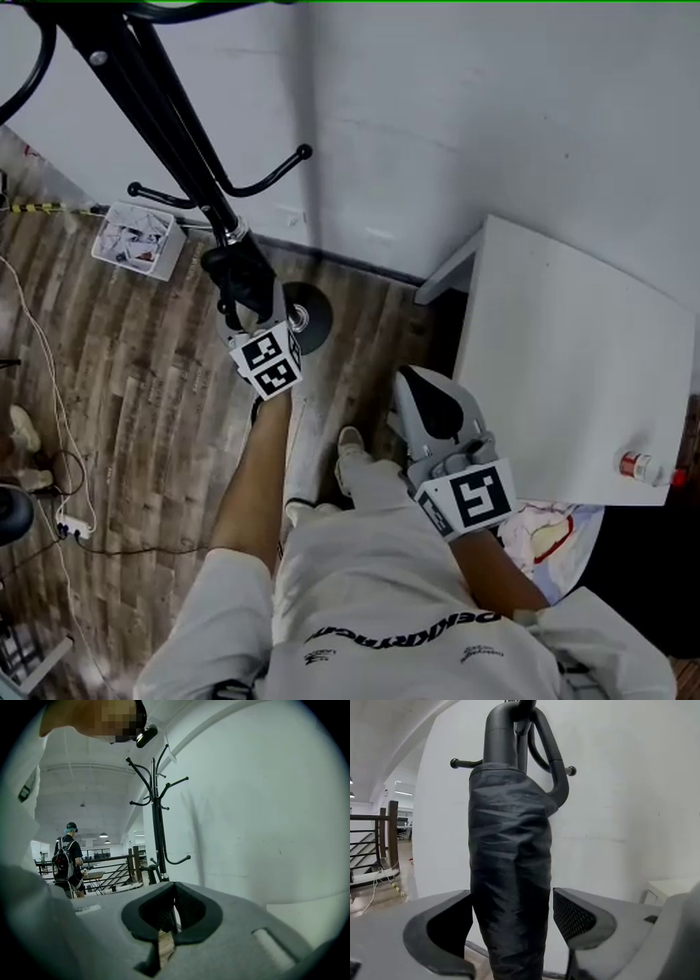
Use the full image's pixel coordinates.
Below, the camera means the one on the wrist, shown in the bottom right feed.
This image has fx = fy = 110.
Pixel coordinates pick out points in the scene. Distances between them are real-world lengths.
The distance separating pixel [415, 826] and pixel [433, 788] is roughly thirty-nine centimetres.
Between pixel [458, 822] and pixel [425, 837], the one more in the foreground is pixel [458, 822].
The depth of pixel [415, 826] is seventy-one centimetres.
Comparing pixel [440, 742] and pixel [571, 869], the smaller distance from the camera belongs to pixel [571, 869].
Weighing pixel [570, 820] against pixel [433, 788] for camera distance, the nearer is pixel [570, 820].
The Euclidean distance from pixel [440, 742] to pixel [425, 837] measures eighty-one centimetres.
